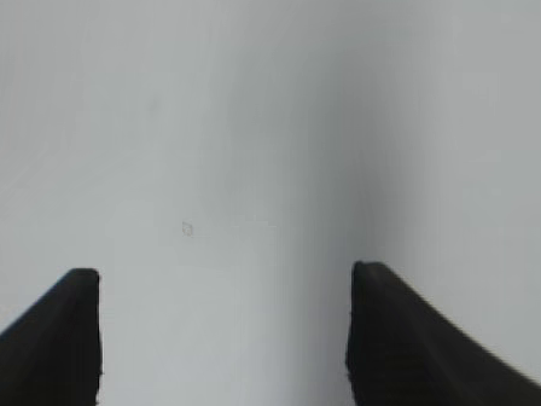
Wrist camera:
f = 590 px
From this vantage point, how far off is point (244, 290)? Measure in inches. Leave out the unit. 13.9
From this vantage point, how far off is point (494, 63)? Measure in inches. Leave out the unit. 14.3
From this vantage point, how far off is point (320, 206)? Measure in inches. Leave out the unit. 14.0
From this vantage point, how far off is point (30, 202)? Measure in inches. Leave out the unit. 13.6
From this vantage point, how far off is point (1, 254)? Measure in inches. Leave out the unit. 13.6
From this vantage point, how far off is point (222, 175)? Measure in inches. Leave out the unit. 13.9
